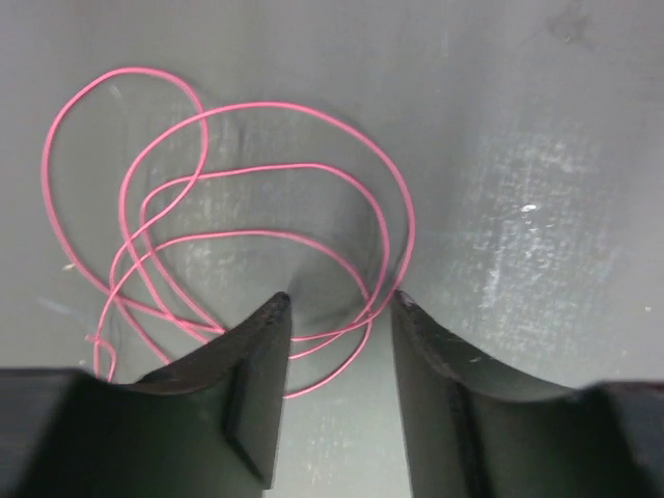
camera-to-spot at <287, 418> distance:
0.173 metres
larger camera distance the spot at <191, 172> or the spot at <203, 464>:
the spot at <191, 172>
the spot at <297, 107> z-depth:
0.129 metres
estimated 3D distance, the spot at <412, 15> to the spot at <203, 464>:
0.127 metres
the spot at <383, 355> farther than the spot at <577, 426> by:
0.125 metres
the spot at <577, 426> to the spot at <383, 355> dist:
0.128 metres
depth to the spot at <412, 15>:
0.121 metres
